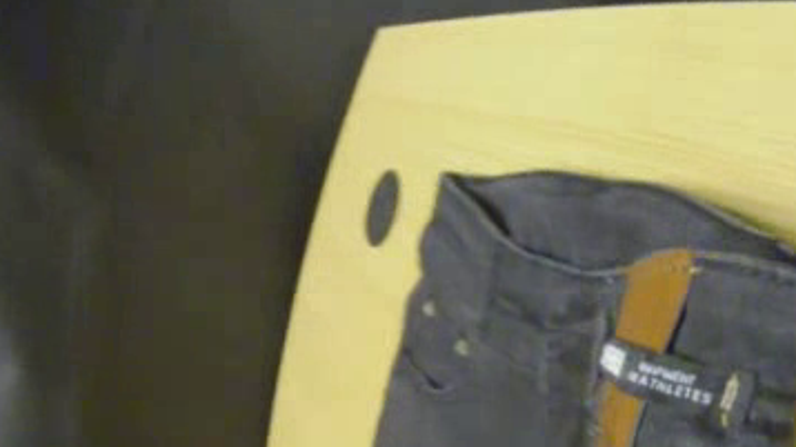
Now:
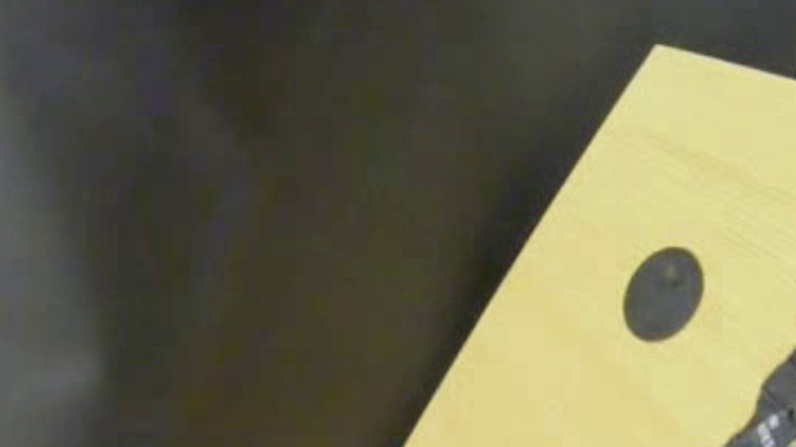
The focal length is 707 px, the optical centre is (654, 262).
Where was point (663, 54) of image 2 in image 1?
[386, 33]
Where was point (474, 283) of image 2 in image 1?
[289, 250]
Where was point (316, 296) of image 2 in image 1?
[165, 281]
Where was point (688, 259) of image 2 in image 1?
[394, 177]
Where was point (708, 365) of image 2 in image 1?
[408, 248]
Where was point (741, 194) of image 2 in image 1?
[419, 117]
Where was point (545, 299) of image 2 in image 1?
[331, 244]
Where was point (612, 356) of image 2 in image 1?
[365, 268]
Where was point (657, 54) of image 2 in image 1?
[381, 35]
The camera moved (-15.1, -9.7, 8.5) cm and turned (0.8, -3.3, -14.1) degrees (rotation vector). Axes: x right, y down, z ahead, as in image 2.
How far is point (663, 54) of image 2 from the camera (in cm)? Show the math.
Match in image 1: (386, 33)
Lens distortion: too large to triangulate
Depth by eye: about 49.4 cm
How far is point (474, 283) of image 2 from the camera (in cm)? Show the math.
Match in image 1: (289, 250)
Lens distortion: too large to triangulate
Depth by eye: about 51.2 cm
